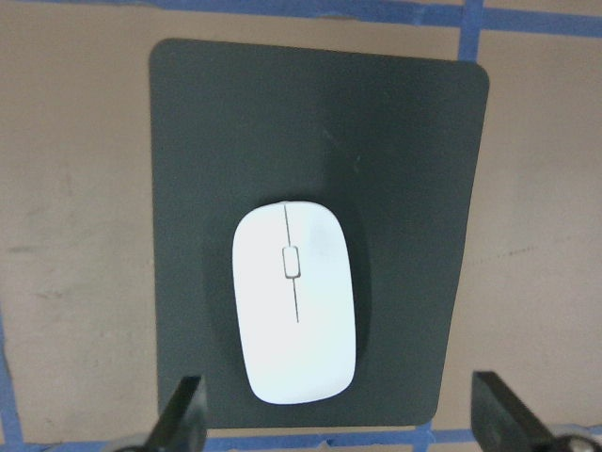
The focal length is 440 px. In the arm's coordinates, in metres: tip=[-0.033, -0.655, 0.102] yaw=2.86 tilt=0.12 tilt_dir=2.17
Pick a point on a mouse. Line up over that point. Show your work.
Mouse: at (292, 272)
Where the gripper would land: (312, 309)
Error right in the image ≈ -0.010 m
Error up in the image ≈ 0.021 m
Image right, in the arm's axes = (cos(yaw), sin(yaw)) = (cos(2.86), sin(2.86)) = (-0.961, 0.278)
Image up, in the arm's axes = (-sin(yaw), cos(yaw)) = (-0.278, -0.961)
Move = error right × image right + error up × image up = -0.010 × (-0.961, 0.278) + 0.021 × (-0.278, -0.961) = (0.004, -0.023) m
New position = tip + move = (-0.033, -0.655) + (0.004, -0.023) = (-0.029, -0.678) m
Distance to move = √(0.004² + (-0.023)²) = 0.023 m
Already lined up (within 0.02 m)? 0.023 ≥ 0.02, so no
